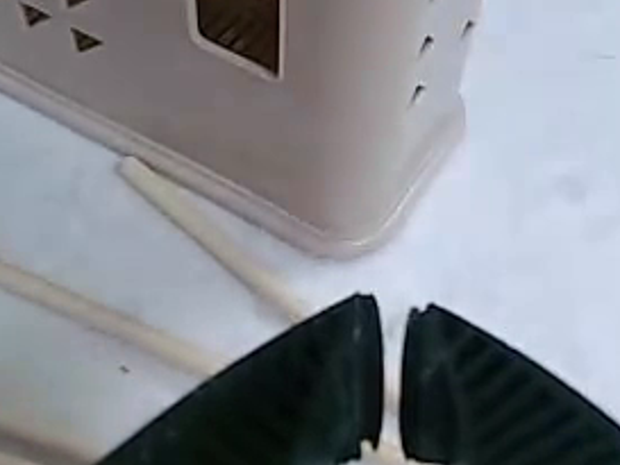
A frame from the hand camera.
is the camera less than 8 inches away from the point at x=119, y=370 nope
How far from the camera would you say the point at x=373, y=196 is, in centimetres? About 26 centimetres.
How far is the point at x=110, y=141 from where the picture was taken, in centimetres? 30 centimetres.
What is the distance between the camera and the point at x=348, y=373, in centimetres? 13 centimetres, roughly.
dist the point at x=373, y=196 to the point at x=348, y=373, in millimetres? The distance is about 142 millimetres.
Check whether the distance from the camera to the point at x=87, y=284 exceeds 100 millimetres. yep
